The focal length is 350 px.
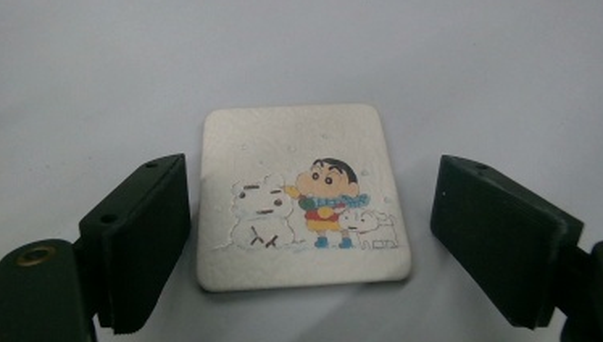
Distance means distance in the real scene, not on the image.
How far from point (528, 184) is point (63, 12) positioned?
0.603 ft

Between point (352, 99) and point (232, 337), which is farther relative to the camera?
point (352, 99)

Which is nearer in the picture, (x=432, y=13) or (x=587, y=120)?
(x=587, y=120)

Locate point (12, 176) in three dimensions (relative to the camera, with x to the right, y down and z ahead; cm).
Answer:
(-9.0, 0.2, 10.4)

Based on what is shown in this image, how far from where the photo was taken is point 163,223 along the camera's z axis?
76 millimetres

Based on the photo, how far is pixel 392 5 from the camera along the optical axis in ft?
0.490

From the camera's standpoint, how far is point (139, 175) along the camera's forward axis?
0.257 feet

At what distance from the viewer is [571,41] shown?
0.473ft

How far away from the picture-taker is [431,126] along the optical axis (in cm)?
12.1

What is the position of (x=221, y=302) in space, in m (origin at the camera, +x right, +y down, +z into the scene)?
(-0.021, 0.035, 0.091)

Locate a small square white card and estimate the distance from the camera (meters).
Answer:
(302, 150), 0.107 meters

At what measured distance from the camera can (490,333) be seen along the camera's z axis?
0.300ft

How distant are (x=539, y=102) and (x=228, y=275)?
12.3 centimetres

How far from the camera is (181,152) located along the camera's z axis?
111 mm

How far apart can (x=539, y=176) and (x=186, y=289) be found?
11.3cm

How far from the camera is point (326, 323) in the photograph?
0.090m

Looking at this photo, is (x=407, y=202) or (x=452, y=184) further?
(x=407, y=202)
